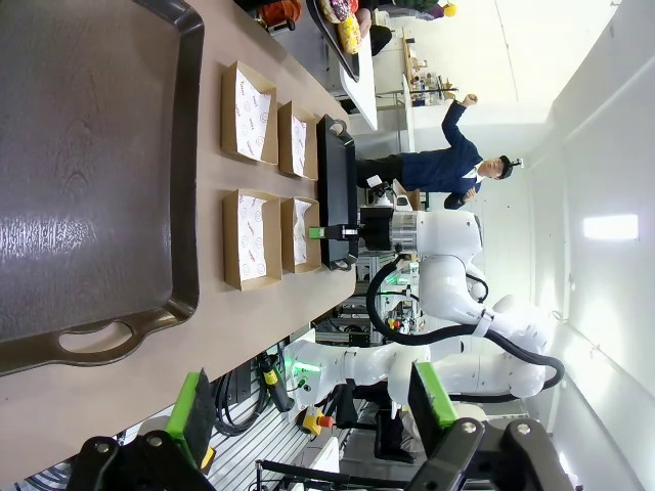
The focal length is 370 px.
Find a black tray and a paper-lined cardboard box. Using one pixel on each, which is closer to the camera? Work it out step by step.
Black tray: at (100, 74), depth ~ 28.5 cm
Paper-lined cardboard box: at (237, 230), depth ~ 50.8 cm
Comparison: 28.5 < 50.8
Closer to the camera: black tray
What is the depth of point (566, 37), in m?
3.266
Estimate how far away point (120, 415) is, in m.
0.311
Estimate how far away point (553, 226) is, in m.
3.632
